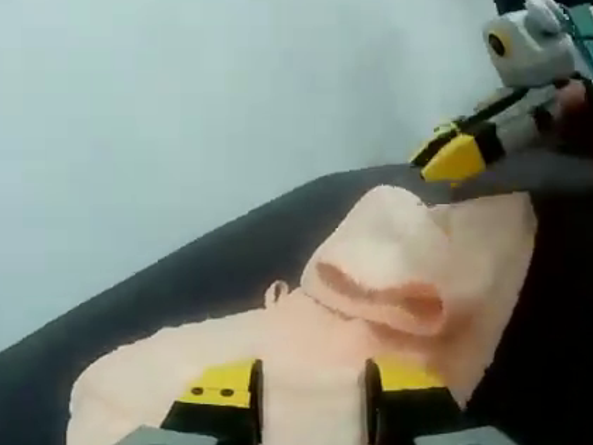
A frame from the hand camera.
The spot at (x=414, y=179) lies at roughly 47.7 cm from the camera.
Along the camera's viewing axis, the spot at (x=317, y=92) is 79.8 cm out.
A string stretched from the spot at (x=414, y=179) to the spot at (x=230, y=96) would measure 45.1 cm.
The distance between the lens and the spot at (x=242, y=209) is 67.8 cm.
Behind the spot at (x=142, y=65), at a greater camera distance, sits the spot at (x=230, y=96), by 13.5 cm.
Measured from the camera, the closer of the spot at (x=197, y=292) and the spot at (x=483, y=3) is the spot at (x=197, y=292).
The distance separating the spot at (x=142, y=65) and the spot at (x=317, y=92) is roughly 48.6 cm.
